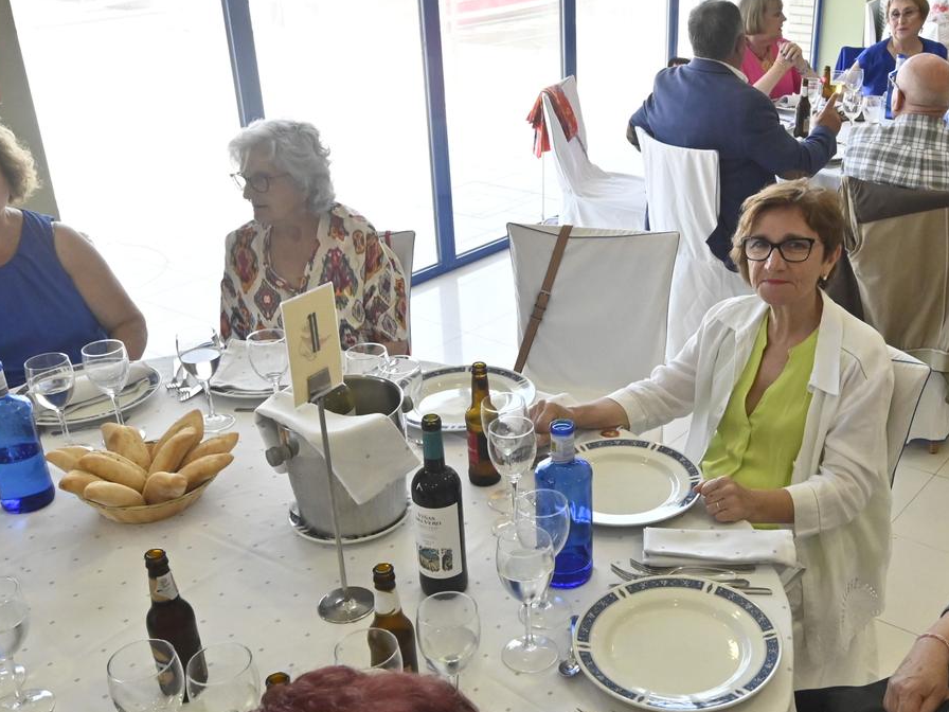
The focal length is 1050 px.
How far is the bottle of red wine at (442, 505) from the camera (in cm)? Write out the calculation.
Endpoints: (428, 414), (444, 592)
Physical size ≈ 27.2 cm
Size in pixels = sqrt((444 - 428)^2 + (592 - 414)^2) = 179 px
Depth = focal length * physical size / size in pixels = 1050 * 27.2 / 179 = 159.6 cm
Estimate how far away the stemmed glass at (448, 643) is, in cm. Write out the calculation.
Endpoints: (452, 591), (453, 684)
Physical size ≈ 13.3 cm
Size in pixels = sqrt((453 - 452)^2 + (684 - 591)^2) = 93 px
Depth = focal length * physical size / size in pixels = 1050 * 13.3 / 93 = 150.2 cm
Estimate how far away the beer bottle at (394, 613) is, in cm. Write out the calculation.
Endpoints: (375, 564), (412, 672)
Physical size ≈ 16.0 cm
Size in pixels = sqrt((412 - 375)^2 + (672 - 564)^2) = 114 px
Depth = focal length * physical size / size in pixels = 1050 * 16.0 / 114 = 147.4 cm
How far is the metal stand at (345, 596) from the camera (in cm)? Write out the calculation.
Endpoints: (323, 395), (325, 621)
Physical size ≈ 36.3 cm
Size in pixels = sqrt((325 - 323)^2 + (621 - 395)^2) = 226 px
Depth = focal length * physical size / size in pixels = 1050 * 36.3 / 226 = 168.7 cm
